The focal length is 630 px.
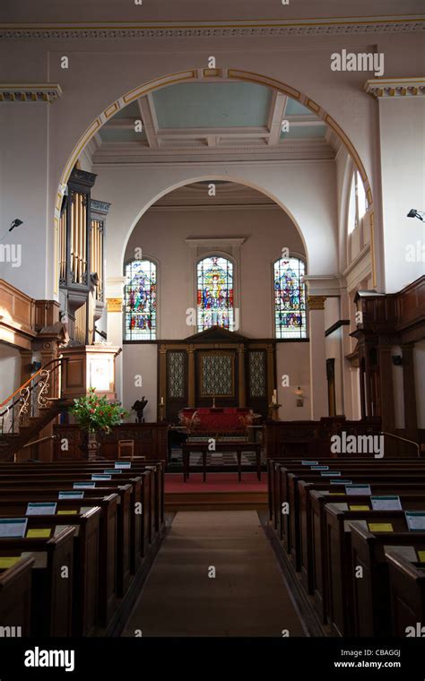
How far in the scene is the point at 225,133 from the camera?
54.3 feet

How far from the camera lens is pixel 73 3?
12.2 meters

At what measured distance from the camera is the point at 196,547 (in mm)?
6594

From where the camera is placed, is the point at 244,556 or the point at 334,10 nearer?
the point at 244,556

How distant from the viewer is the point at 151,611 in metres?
4.36

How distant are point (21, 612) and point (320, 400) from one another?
48.0ft

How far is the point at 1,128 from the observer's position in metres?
12.4

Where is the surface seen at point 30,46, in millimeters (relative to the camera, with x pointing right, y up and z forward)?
(-3591, 5797, 12453)

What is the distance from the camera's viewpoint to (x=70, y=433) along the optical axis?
10.9m

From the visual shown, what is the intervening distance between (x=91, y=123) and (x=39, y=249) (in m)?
2.82

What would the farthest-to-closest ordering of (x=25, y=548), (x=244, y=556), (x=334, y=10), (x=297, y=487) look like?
(x=334, y=10) → (x=244, y=556) → (x=297, y=487) → (x=25, y=548)

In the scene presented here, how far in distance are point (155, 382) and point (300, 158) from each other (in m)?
9.09

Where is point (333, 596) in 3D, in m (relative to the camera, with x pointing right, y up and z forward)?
(0.70, -1.49, 3.69)

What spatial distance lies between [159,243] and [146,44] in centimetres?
1042

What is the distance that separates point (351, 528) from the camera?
3180mm

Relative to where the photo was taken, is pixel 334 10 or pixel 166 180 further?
pixel 166 180

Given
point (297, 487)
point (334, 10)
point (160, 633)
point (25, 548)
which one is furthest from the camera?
point (334, 10)

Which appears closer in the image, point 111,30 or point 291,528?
point 291,528

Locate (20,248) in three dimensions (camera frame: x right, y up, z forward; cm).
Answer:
(-367, 175, 1206)

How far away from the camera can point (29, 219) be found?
12164 millimetres

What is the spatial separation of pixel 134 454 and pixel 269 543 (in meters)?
4.88

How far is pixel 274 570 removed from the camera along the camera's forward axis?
556 cm

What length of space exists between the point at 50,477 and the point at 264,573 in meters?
2.06
